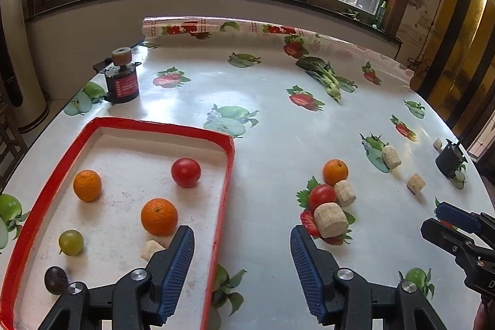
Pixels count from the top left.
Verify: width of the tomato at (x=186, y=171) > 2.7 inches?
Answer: no
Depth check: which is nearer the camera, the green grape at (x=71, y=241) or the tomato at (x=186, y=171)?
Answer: the green grape
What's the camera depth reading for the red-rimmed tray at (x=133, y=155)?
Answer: 10.7 inches
